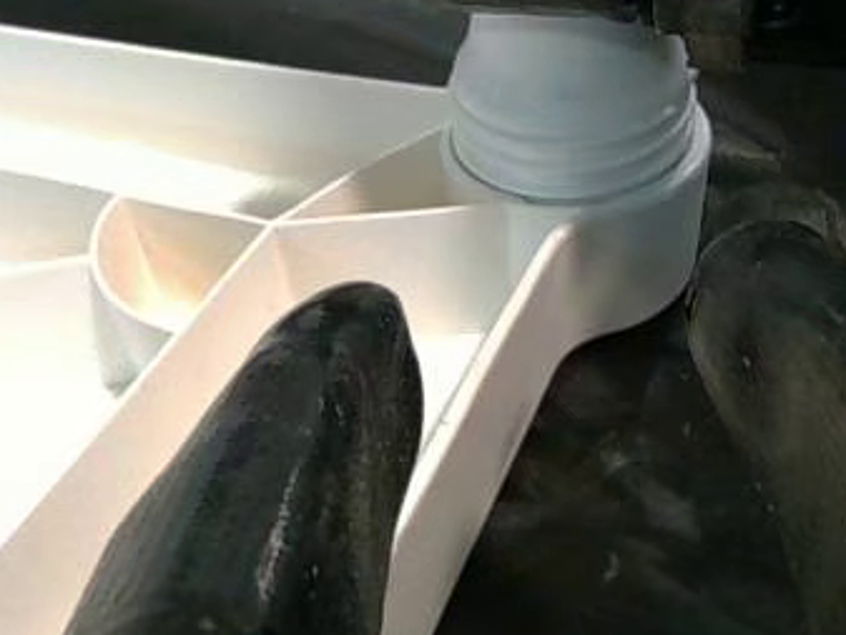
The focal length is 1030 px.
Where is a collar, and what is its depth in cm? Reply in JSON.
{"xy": [573, 116], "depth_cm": 18.6}
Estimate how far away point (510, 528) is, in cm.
17.8
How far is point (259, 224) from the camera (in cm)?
19.4
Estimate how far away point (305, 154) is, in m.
0.232
